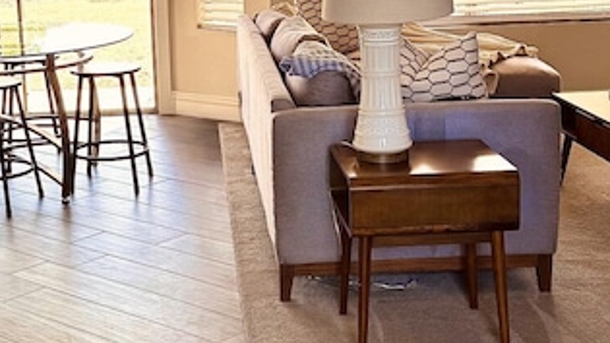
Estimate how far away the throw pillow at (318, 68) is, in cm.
448.4
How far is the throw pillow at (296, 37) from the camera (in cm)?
500.0
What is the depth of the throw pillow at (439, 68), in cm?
428.9
